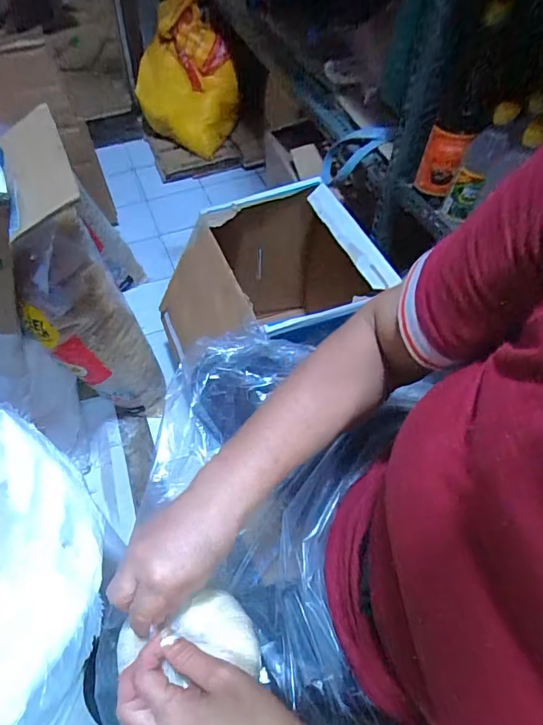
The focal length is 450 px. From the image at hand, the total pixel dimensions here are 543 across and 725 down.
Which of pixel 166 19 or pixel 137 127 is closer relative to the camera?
pixel 166 19

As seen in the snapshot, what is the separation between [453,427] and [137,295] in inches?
45.56

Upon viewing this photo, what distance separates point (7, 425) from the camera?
0.390 meters

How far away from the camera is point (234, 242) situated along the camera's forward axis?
103.7 cm

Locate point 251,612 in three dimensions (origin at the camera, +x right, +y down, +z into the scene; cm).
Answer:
(-2.3, 26.0, 42.5)

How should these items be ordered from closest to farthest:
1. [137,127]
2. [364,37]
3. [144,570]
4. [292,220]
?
[144,570] → [292,220] → [364,37] → [137,127]

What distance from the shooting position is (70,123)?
1.302 meters

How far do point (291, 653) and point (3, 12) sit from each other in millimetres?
2188

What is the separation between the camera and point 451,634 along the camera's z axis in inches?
9.43

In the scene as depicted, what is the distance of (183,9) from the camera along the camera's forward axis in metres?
1.622

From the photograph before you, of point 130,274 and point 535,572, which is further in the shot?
point 130,274

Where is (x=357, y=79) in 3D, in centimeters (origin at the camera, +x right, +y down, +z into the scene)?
(16.9, -60.5, 119.6)

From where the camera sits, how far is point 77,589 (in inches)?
14.08

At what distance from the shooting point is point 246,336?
615mm

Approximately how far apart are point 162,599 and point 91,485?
2.368 ft

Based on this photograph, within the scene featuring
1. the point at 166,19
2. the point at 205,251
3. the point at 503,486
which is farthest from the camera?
the point at 166,19

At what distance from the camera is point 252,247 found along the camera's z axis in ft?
3.538

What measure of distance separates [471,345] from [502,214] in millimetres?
73

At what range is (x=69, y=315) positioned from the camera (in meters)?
0.735

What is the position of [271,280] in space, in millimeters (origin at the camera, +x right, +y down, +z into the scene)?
(-18, -184, 1190)

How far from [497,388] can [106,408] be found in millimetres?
955

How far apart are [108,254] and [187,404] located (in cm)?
76.3

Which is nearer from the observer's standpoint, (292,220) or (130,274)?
(292,220)
